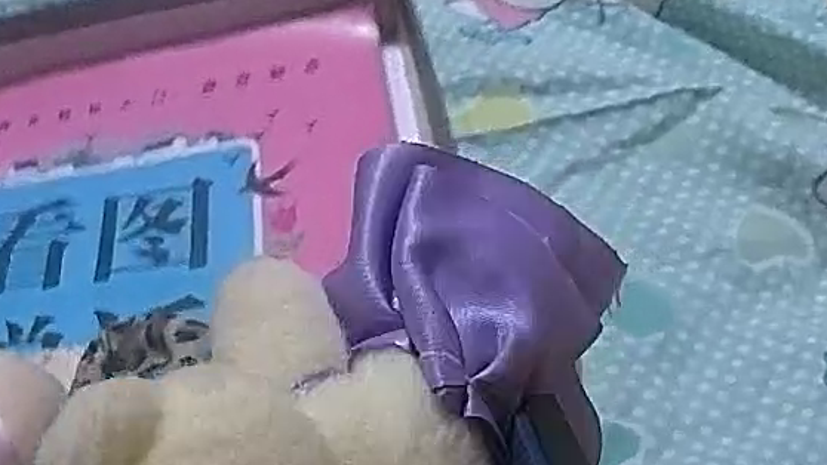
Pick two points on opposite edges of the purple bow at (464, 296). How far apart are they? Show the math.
Physical span ≈ 3.8 cm
Opposite edges: (342, 261), (597, 335)
Apparent span = √((597 - 342)² + (335 - 261)²) = 266 px
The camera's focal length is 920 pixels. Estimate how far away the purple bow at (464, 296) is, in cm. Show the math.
Distance from the camera = focal length × physical span / apparent span = 920 × 3.8 / 266 = 13.1 cm
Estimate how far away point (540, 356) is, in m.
0.12
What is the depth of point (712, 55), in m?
0.34
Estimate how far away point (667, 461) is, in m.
0.23
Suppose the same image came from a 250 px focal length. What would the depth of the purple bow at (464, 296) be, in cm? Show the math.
Distance from the camera = focal length × physical span / apparent span = 250 × 3.8 / 266 = 3.6 cm
